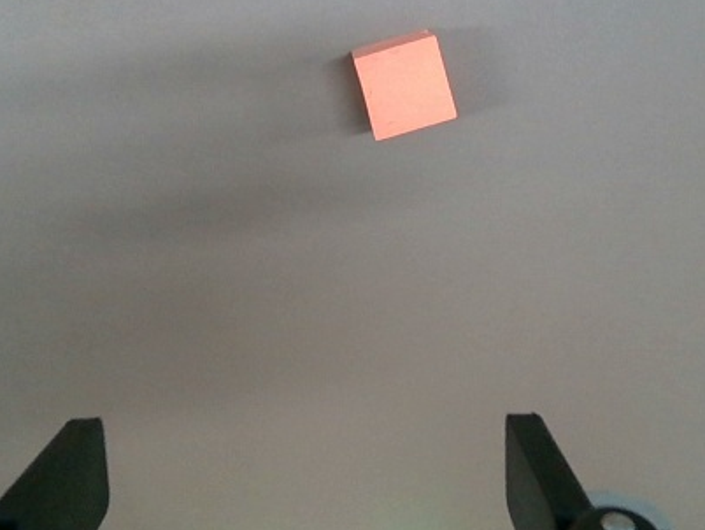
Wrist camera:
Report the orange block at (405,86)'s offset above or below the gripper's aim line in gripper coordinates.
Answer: up 87 millimetres
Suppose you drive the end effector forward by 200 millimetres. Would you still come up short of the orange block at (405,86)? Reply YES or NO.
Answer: YES
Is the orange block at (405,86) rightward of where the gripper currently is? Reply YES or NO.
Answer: YES
